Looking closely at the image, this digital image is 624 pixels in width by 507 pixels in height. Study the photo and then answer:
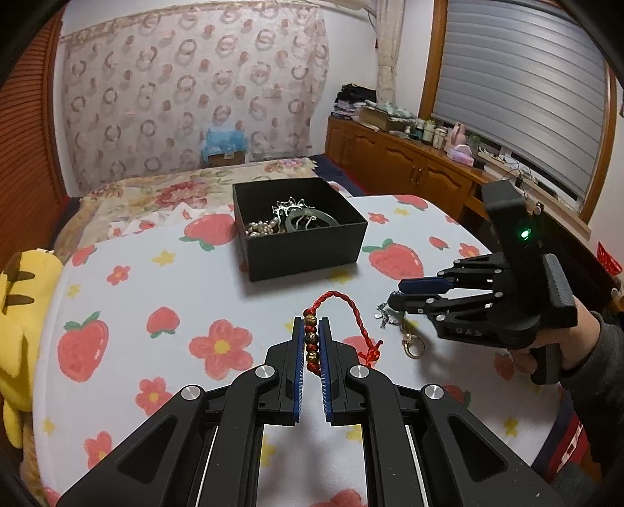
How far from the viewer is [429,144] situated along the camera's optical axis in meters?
1.460

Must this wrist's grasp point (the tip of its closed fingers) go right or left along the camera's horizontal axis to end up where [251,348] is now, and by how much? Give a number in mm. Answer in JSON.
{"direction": "left", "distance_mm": 50}

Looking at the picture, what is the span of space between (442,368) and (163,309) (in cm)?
27.3

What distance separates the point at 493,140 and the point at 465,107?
345 mm

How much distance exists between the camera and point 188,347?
0.580ft

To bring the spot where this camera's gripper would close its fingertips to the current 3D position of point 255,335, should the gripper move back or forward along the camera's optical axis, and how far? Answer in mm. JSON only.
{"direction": "forward", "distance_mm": 66}

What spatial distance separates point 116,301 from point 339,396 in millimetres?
252

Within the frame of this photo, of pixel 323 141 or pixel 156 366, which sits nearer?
pixel 156 366

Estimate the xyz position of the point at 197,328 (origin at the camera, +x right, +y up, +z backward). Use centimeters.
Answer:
(-10.2, -5.6, -19.2)

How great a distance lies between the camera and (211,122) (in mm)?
1583

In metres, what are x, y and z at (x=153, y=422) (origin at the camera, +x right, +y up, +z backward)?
(-0.046, -0.046, -0.047)

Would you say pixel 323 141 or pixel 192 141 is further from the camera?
pixel 323 141

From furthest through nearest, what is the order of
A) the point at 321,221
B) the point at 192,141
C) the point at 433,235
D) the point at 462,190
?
the point at 192,141 > the point at 462,190 > the point at 433,235 > the point at 321,221

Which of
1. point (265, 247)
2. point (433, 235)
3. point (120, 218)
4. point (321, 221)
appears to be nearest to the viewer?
point (265, 247)

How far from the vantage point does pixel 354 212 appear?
0.861 feet

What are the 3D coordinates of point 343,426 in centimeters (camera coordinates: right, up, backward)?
(2.3, -11.7, -14.5)

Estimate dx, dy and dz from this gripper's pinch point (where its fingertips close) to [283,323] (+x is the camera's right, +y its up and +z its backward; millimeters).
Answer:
(-25, -17, -79)

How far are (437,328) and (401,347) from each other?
0.170 feet

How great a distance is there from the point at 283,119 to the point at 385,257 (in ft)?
6.539

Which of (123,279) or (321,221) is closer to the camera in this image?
(123,279)

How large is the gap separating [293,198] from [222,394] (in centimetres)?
28.9

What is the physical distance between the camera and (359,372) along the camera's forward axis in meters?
0.078

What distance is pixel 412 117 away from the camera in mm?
1460

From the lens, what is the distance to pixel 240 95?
1533 millimetres

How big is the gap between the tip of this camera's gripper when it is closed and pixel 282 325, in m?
0.084

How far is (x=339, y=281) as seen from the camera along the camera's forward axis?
0.256 metres

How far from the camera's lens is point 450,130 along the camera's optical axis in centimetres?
134.0
